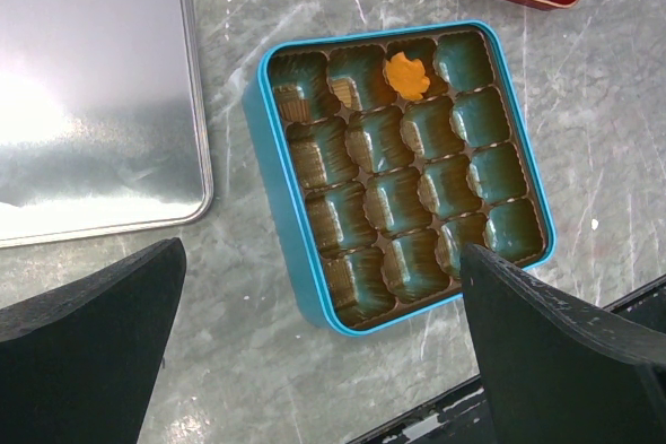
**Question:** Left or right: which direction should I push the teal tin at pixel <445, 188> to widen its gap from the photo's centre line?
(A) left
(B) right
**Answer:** B

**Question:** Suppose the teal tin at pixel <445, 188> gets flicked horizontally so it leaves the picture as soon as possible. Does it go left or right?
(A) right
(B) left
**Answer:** A

